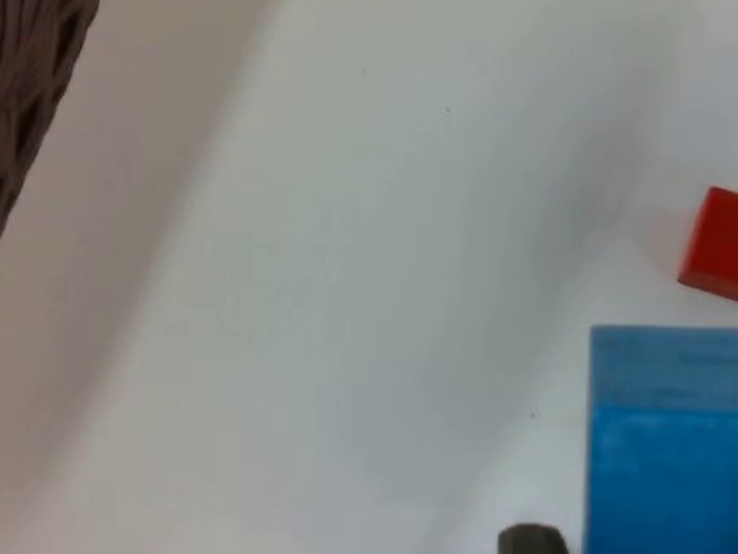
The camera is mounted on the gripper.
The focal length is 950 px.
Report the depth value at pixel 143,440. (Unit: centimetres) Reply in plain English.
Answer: From the viewpoint of this photo, pixel 143,440 is 38.1cm away.
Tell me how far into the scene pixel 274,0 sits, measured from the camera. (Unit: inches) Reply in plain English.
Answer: Pixel 274,0 is at a depth of 16.5in.
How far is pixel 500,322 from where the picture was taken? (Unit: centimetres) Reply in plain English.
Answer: In this image, the depth of pixel 500,322 is roughly 37.0cm.
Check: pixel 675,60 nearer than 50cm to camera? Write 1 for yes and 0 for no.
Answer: 1
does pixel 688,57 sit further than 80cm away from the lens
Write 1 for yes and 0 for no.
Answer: 0
